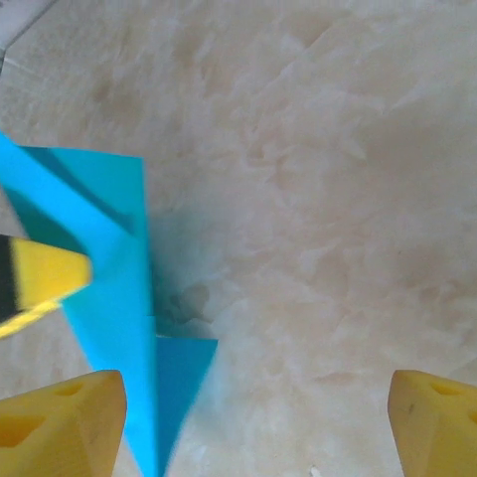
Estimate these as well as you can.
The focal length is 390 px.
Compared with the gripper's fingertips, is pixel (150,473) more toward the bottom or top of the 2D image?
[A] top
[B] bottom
B
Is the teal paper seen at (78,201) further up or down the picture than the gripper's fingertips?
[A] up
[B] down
A
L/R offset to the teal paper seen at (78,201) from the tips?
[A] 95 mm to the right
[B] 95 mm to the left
B
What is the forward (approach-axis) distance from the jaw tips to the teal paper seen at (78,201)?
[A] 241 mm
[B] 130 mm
B
